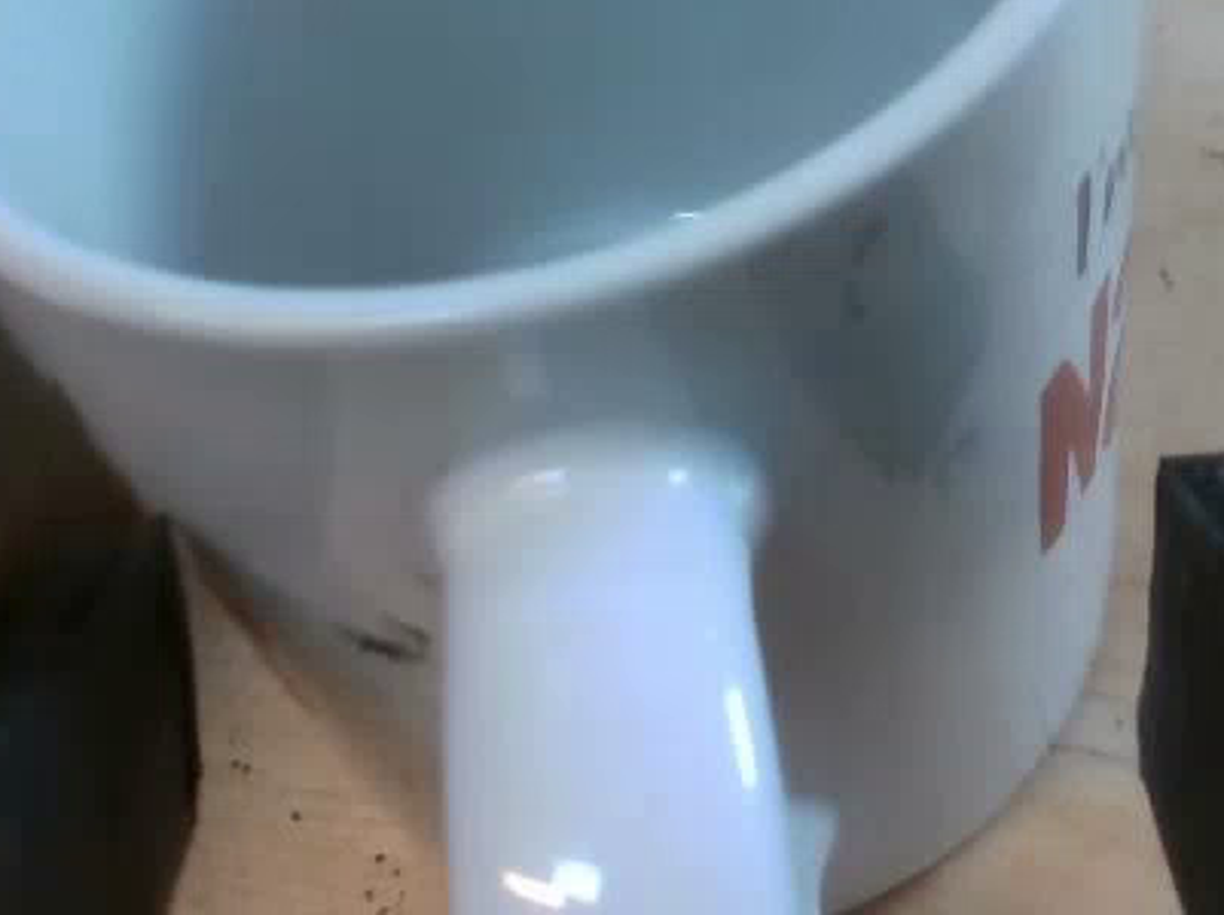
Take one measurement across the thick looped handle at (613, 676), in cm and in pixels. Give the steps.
Actual size ≈ 1.7 cm
Edges: (443, 682), (763, 671)
Size in pixels = √((763 - 443)² + (682 - 671)²) = 320 px
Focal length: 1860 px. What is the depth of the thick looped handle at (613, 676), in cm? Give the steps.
Distance = focal length × actual size / size in pixels = 1860 × 1.7 / 320 = 9.9 cm
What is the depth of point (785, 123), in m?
0.181
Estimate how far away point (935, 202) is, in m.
0.101
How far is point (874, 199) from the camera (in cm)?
9.7
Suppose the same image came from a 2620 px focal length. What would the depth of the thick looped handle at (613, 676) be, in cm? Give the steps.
Distance = focal length × actual size / size in pixels = 2620 × 1.7 / 320 = 13.9 cm
